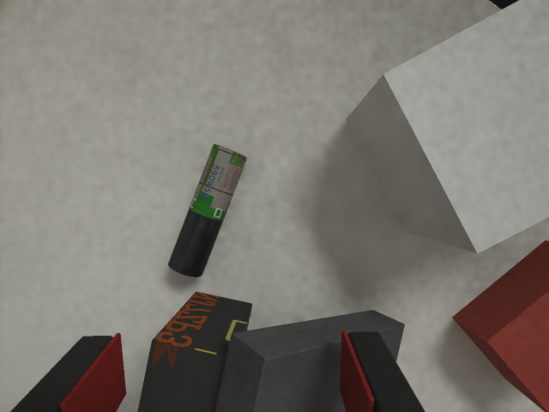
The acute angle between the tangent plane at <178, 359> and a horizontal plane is 0°.
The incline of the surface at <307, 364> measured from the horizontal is 44°.
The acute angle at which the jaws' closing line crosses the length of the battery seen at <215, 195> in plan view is 68°.
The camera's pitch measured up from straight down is 3°.
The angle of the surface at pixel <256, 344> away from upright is 0°.
